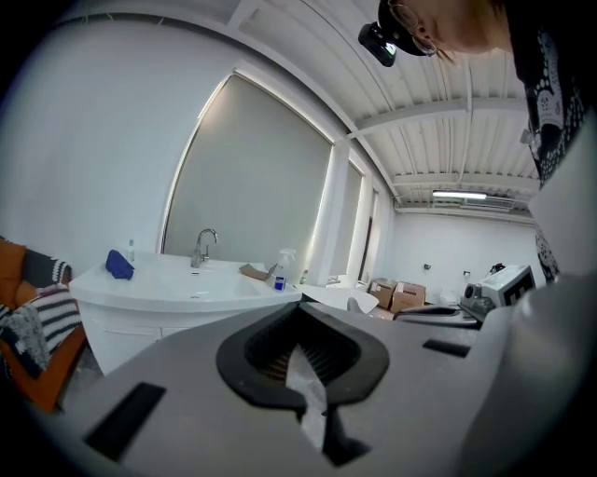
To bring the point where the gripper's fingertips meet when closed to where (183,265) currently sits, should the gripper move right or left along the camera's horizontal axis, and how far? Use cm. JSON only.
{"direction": "left", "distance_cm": 70.7}

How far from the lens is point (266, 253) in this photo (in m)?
1.412

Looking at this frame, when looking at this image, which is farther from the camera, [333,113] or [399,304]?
[399,304]

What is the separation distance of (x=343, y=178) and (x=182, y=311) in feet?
7.296

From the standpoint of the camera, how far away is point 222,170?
1029 mm

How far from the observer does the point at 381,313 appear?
233.2 centimetres

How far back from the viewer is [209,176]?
0.968 m

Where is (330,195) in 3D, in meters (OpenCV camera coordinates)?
(0.468, -0.565, 1.870)

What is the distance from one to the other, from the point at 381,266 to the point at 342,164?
303.0 centimetres

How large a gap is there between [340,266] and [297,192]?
5.124 ft

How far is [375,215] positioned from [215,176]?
3.547 meters

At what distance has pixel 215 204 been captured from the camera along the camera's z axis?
1033mm

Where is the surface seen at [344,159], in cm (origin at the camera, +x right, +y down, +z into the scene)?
(72.8, -116.2, 192.6)

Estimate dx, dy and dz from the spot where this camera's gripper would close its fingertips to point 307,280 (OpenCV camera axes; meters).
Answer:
(0.136, 0.555, 1.738)

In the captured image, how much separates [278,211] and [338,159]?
125.5cm

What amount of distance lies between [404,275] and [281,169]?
15.047 ft

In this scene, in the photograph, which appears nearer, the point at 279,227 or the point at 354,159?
the point at 279,227

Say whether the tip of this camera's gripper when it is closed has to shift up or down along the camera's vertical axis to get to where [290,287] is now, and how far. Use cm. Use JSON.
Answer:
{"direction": "down", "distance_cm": 25.5}

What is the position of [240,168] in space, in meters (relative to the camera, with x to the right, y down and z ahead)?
(-0.498, -0.601, 1.124)

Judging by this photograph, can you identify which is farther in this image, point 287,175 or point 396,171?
point 396,171

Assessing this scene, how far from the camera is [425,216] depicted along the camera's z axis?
11.701 ft

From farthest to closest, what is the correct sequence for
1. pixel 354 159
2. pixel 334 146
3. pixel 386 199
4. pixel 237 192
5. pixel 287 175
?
pixel 386 199 > pixel 354 159 > pixel 334 146 > pixel 287 175 > pixel 237 192

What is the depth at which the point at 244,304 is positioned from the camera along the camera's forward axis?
1.818 ft

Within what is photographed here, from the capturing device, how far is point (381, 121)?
4.848ft

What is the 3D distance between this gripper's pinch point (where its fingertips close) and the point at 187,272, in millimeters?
895

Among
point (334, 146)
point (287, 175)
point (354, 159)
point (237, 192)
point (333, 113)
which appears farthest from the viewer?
point (354, 159)

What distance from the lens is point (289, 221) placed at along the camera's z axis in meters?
1.575
